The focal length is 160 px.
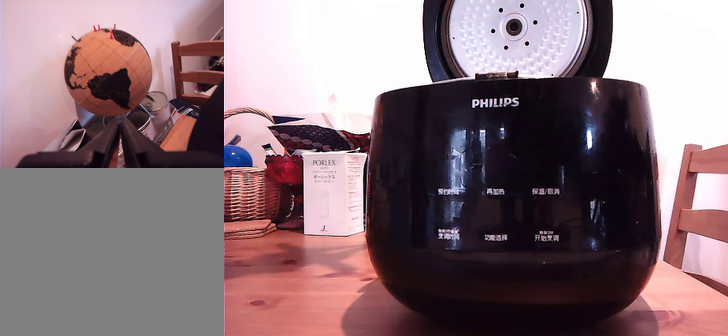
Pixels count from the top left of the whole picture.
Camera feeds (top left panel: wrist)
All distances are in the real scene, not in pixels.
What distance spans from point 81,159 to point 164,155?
0.094 feet

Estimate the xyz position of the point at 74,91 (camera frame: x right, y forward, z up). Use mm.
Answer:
(-96, 389, -19)

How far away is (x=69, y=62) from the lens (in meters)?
0.391

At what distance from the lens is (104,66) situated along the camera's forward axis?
1.131 ft

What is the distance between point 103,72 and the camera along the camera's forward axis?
34.6 centimetres

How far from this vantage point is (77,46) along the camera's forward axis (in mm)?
387

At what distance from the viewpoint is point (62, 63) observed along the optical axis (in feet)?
1.668

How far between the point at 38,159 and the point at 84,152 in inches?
0.63

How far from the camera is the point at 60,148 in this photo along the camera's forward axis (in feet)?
1.330

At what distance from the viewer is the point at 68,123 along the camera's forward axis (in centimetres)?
56.3

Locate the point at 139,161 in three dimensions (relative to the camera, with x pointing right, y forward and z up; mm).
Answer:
(11, 67, -33)

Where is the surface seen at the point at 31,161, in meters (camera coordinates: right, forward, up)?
(-0.028, 0.055, -0.027)

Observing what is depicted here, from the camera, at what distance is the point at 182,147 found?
51.3 cm

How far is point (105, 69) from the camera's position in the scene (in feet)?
1.131

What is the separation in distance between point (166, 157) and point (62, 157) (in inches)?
1.41
